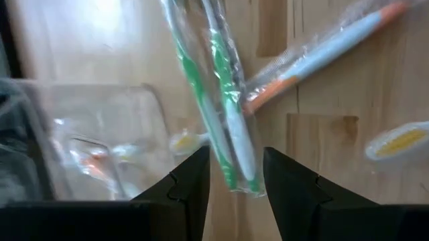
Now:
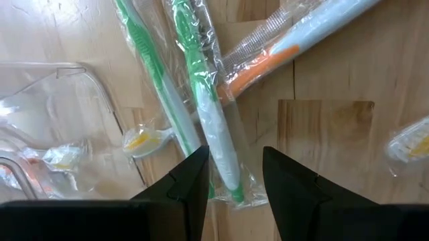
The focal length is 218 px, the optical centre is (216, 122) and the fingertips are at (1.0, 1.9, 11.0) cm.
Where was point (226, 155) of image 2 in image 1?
[246, 153]
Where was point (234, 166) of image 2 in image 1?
[252, 162]
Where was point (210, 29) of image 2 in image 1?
[238, 63]
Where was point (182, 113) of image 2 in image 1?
[215, 122]
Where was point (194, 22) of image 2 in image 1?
[226, 58]
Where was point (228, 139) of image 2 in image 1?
[247, 142]
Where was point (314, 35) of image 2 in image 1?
[307, 69]
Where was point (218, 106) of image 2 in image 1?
[241, 117]
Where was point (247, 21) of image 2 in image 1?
[264, 58]
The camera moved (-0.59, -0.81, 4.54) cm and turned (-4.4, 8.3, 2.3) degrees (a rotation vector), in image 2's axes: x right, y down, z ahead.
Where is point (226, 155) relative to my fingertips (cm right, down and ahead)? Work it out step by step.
Match in image 1: (246, 153)
Lens distortion: small
Without the rotation = (246, 153) rotated by (4.4, -8.3, -2.3) degrees = (215, 135)
Disparity in y = 135 − 155 = -20 px
Pixels from centre = 135 − 122 = 13 px
Depth = (focal length × move down − pixels from centre × move ahead) / disparity = (218 × (-0.81) − 13 × 4.54) / (-20) = (-176.58 − 59.02) / (-20) = -235.6 / (-20) = 11.8 cm
Right of the camera = (x − centre x) × depth / focal length = (226 − 216) × 11.8 / 218 = 0.5 cm
Down from the camera = (y − centre y) × depth / focal length = (155 − 122) × 11.8 / 218 = 1.8 cm
From the fingertips = (right, down, depth) − fingertips = (0.5, 1.8, 11.8) − (1.0, 1.9, 11.0) = (-0.5, -0.1, 0.8) cm
If I closed now, would that point be between the fingertips? maybe
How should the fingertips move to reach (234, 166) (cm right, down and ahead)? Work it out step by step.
Match in image 1: (252, 162)
Lens distortion: small
Without the rotation = (252, 162) rotated by (4.4, -8.3, -2.3) degrees = (221, 144)
Disparity in y = 144 − 166 = -22 px
Pixels from centre = 144 − 122 = 22 px
Depth = (focal length × move down − pixels from centre × move ahead) / disparity = (218 × (-0.81) − 22 × 4.54) / (-22) = (-176.58 − 99.88) / (-22) = -276.46 / (-22) = 12.6 cm
Right of the camera = (x − centre x) × depth / focal length = (234 − 216) × 12.6 / 218 = 1.0 cm
Down from the camera = (y − centre y) × depth / focal length = (166 − 122) × 12.6 / 218 = 2.5 cm
From the fingertips = (right, down, depth) − fingertips = (1.0, 2.5, 12.6) − (1.0, 1.9, 11.0) = (0.0, 0.6, 1.6) cm
If I closed now, would that point be between the fingertips? maybe
